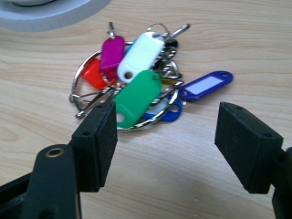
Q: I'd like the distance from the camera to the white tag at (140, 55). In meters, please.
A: 0.152
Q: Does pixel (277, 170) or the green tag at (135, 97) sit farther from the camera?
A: green tag at (135, 97)
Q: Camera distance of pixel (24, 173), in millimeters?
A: 137
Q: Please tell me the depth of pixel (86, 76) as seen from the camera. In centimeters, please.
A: 17.1
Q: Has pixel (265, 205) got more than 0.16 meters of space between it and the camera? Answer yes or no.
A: No.
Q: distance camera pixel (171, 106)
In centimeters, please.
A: 14.6
